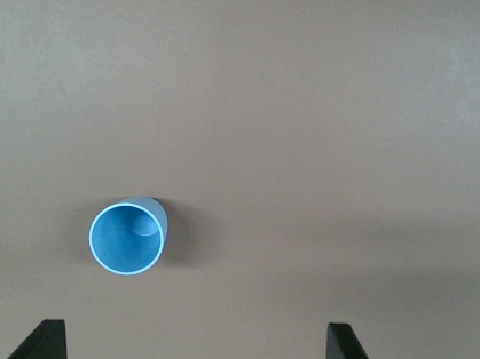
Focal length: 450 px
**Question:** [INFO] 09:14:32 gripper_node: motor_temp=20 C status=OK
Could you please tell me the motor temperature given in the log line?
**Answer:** It is 20 C.

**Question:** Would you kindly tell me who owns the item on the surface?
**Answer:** I'm sorry, but the photo can't tell me who owns it.

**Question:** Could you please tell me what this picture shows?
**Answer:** The picture shows a blue cup on a plain greyish surface, seen from above, with two dark gripper tips at the bottom edge.

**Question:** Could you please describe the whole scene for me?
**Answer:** A single blue cup sits on the left side of a plain, greyish-brown surface, with soft shadows around it. Two dark gripper tips poke in along the bottom edge, and the rest of the surface is bare.

**Question:** How far must I push the gripper forward so the fingertips line up with the cup at (127,239) (meters)?
**Answer:** 0.374 m

**Question:** Is the target, the cup at (127,239), left or right of where the fingers are?
**Answer:** Left

